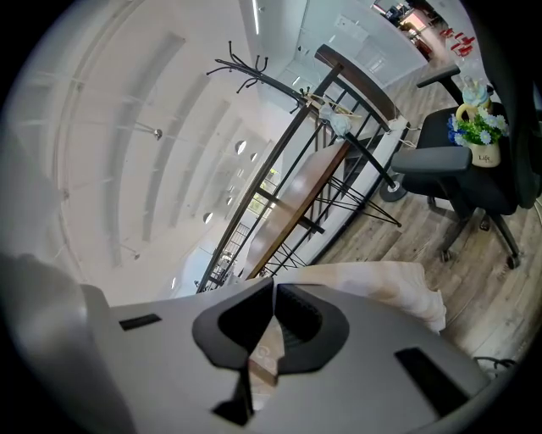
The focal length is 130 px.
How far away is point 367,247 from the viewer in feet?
3.019

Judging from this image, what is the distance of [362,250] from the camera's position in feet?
3.135

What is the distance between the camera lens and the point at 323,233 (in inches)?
56.49

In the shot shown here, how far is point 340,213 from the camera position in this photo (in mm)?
1331

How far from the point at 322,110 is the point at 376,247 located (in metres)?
1.058

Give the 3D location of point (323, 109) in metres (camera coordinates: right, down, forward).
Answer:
(0.304, -0.637, 0.609)

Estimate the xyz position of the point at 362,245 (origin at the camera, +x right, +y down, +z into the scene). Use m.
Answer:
(0.788, 0.261, 0.978)

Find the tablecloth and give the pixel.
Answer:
[381, 287]

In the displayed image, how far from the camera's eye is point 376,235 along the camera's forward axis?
34.97 inches

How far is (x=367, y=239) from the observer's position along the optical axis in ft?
3.113

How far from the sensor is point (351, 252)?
3.437 ft

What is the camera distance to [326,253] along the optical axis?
4.458 ft
